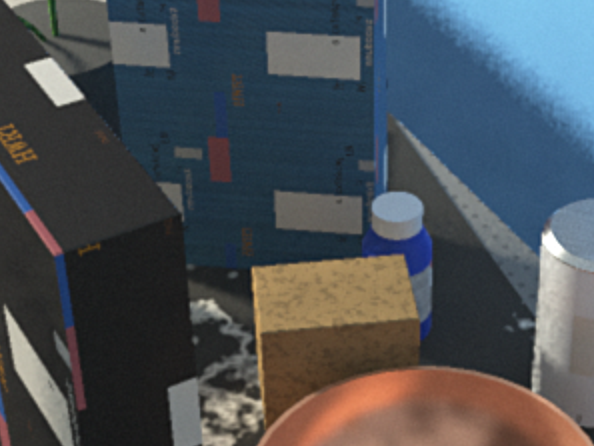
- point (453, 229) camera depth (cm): 113
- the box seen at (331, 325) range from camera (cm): 93
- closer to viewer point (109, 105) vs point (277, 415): point (277, 415)
